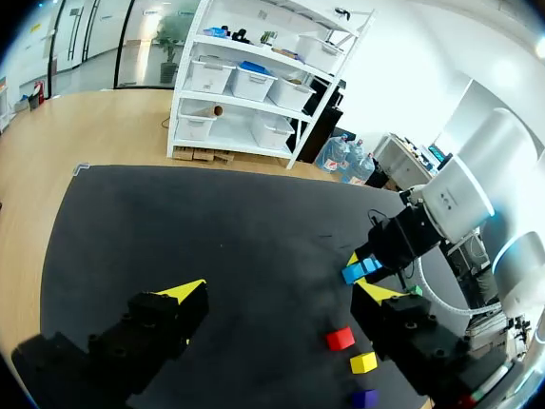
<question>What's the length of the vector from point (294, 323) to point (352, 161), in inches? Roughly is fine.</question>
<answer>Straight line: 80 inches.</answer>
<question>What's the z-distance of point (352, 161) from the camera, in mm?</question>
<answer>I'd estimate 1994 millimeters.</answer>
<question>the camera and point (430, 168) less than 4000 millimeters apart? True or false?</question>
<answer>true</answer>
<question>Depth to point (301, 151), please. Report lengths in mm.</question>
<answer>1992 millimeters or so.</answer>
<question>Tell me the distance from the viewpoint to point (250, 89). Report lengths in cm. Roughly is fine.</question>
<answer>125 centimeters from the camera.</answer>
